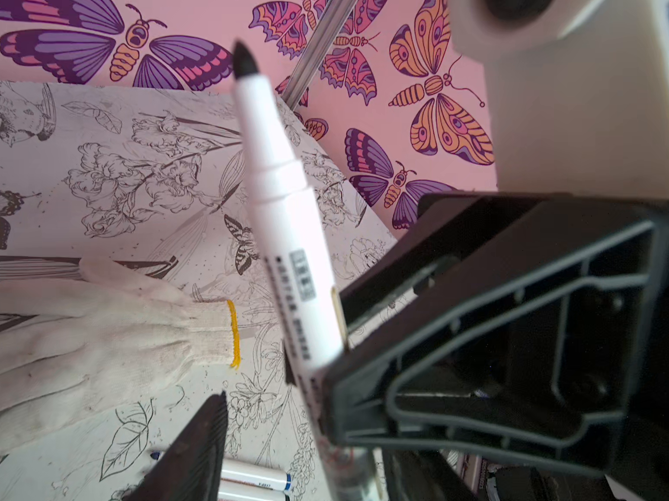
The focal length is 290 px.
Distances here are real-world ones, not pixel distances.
The distance separating the spot at pixel [258, 475] and the spot at pixel [633, 389] is roughly 285 millimetres.
Going straight from the spot at pixel [0, 79] to the spot at pixel [434, 47] covers 658 millimetres.
The spot at pixel [0, 79] has a depth from the camera of 302 millimetres.
The camera sees the spot at pixel [633, 389] at a depth of 79 millimetres.
Taking depth into account, the spot at pixel [532, 96] and the spot at pixel [64, 112] are 469 millimetres apart.
Of the spot at pixel [258, 475] and the spot at pixel [532, 96], the more distant from the viewpoint is the spot at pixel [258, 475].
Relative to the camera, the spot at pixel [434, 47] sits at a depth of 564 millimetres.
